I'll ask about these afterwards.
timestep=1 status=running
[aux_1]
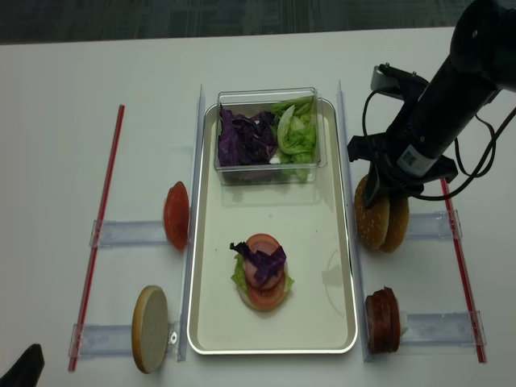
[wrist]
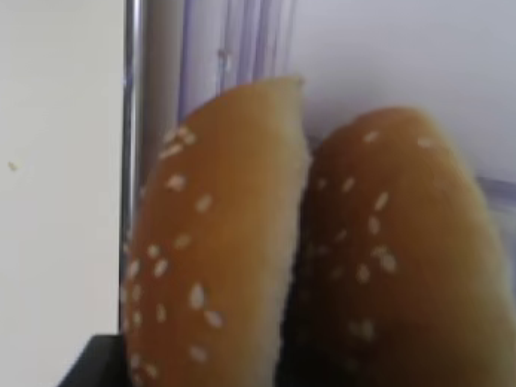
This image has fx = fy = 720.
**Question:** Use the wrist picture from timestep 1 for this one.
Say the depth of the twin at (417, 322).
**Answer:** Around 10.0 cm.

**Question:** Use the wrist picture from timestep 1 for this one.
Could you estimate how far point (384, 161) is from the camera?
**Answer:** Around 11.4 cm.

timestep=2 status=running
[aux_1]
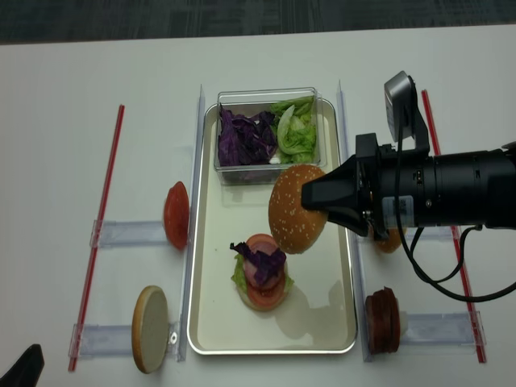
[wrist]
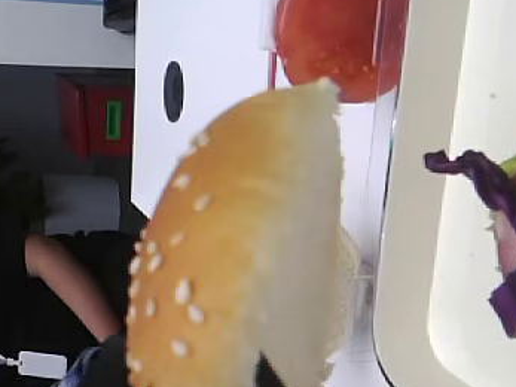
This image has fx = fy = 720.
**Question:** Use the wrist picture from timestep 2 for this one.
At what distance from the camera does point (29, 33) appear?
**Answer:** Around 148.3 cm.

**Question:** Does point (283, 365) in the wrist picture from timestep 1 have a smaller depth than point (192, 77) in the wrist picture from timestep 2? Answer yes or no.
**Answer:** Yes.

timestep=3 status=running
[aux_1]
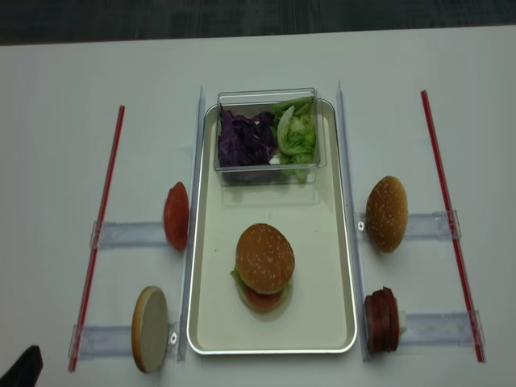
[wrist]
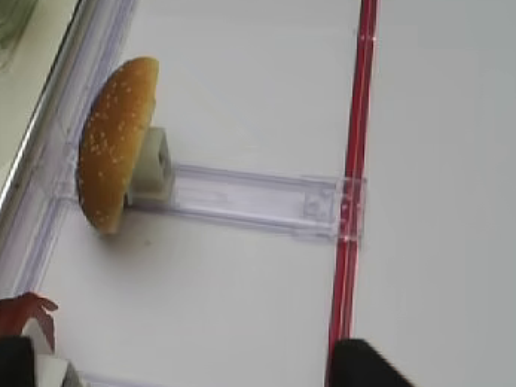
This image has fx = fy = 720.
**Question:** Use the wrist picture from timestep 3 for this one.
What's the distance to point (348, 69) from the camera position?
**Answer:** Around 46.7 cm.

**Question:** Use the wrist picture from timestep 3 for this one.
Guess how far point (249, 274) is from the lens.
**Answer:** Around 38.2 cm.

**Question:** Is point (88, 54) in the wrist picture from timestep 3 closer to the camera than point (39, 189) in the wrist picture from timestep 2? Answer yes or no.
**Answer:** Yes.

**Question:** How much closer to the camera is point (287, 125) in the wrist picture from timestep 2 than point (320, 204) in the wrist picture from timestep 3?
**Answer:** 30.4 cm.

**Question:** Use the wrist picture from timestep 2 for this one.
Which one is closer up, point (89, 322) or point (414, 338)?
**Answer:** Point (414, 338).

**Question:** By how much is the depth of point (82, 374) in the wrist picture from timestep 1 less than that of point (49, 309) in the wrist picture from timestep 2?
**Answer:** 151.5 cm.

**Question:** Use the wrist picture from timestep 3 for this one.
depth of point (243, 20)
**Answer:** Around 49.0 cm.

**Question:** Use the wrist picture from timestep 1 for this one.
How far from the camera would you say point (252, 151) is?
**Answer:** Around 10.0 cm.

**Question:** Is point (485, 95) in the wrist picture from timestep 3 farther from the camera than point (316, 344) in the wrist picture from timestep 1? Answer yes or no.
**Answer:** Yes.

